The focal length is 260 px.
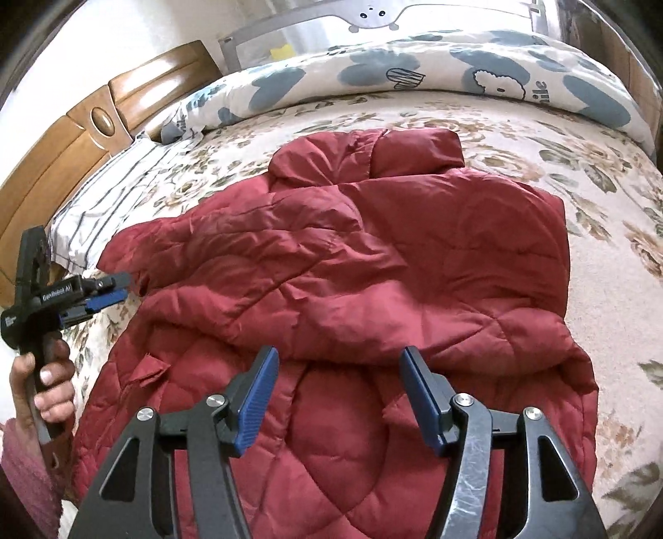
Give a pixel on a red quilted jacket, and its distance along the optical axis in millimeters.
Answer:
(352, 290), 176 millimeters

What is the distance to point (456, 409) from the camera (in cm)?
7.0

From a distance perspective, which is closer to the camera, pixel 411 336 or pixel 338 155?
pixel 411 336

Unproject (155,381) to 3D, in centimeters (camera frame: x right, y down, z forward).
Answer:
(-16.6, 8.9, 17.8)

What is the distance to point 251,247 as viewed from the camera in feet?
0.677

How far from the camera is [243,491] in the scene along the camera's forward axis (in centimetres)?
11.5

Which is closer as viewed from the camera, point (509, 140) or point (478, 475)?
point (478, 475)

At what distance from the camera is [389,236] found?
0.193m

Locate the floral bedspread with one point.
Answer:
[613, 299]

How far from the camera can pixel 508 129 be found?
0.344 metres

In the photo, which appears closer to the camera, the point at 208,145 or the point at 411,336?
the point at 411,336

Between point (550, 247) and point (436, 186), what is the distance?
106mm

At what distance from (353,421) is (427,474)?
56mm

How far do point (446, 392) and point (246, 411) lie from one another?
69 millimetres

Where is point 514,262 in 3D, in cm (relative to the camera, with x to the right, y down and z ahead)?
(12.9, -1.6, 15.2)

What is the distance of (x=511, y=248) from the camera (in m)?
0.154

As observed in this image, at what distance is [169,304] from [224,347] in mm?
80

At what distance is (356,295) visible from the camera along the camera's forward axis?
16.8 cm

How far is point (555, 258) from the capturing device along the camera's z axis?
0.140 m
